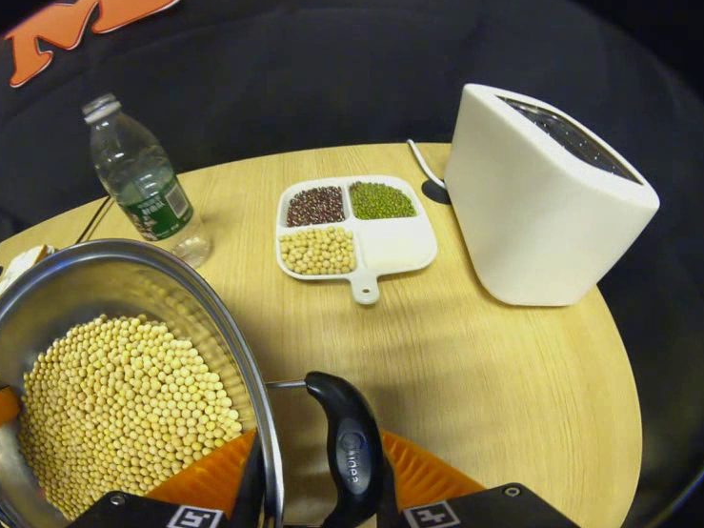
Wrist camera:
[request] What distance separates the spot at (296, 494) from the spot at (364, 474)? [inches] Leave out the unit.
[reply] 4.7
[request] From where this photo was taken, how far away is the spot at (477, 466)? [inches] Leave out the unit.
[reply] 6.4
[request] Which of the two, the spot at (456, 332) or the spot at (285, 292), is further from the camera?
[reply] spot at (285, 292)
